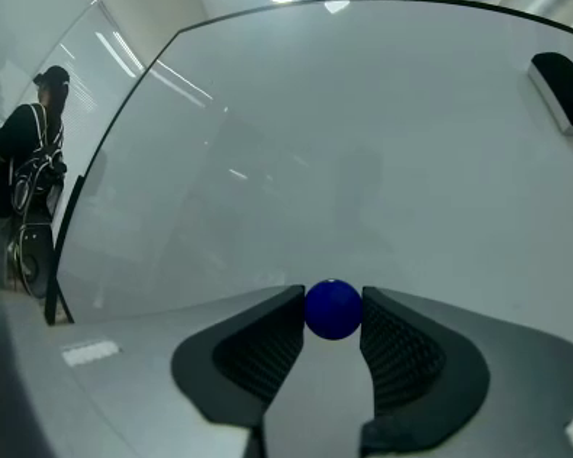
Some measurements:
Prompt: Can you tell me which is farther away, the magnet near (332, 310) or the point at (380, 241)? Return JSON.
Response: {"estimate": "point at (380, 241)"}

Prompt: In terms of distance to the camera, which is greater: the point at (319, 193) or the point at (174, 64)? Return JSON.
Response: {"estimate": "point at (174, 64)"}

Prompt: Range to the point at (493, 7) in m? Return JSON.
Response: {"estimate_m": 0.143}

